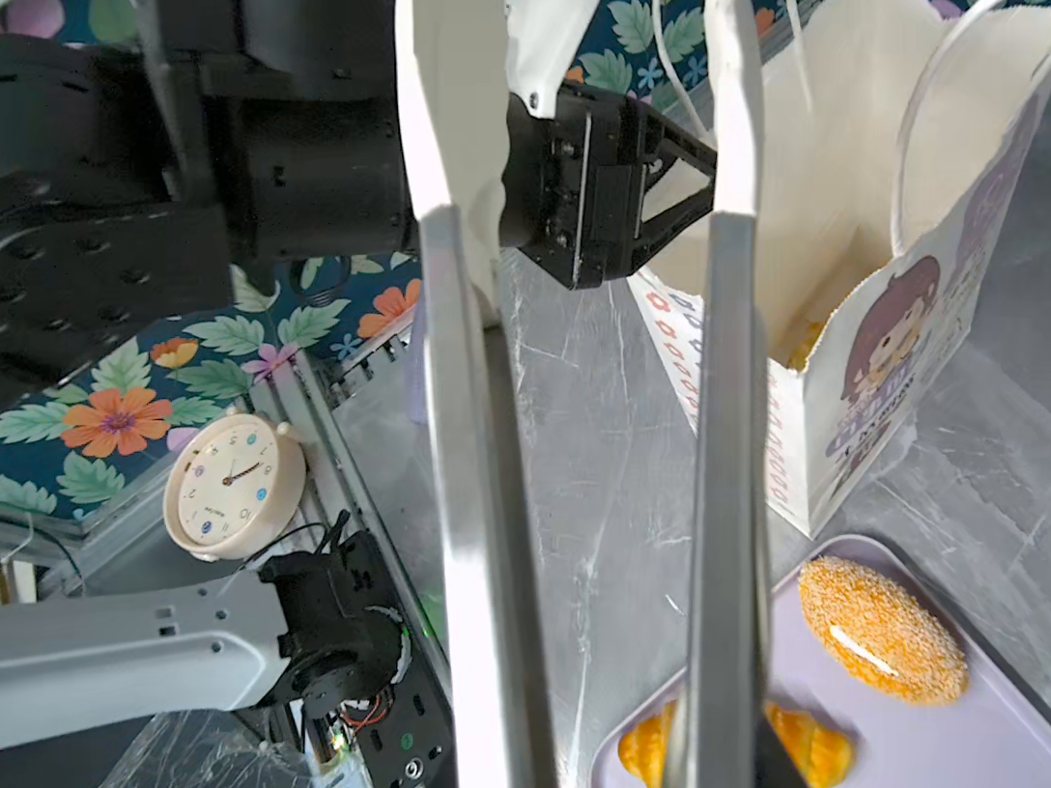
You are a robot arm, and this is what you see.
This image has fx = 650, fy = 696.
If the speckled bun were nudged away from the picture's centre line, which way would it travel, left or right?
right
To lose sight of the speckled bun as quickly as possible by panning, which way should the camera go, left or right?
left
